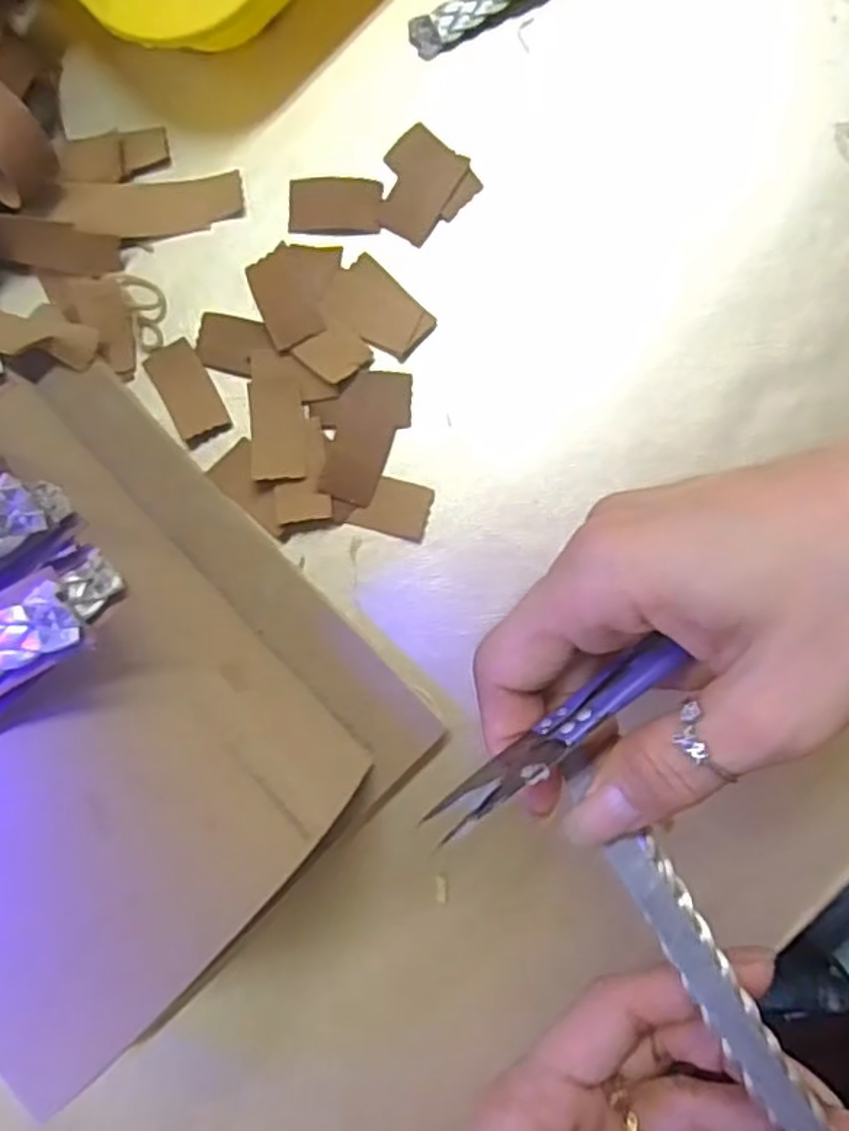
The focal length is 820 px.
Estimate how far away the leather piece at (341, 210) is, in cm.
29.7
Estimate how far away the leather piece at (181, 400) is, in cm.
29.9
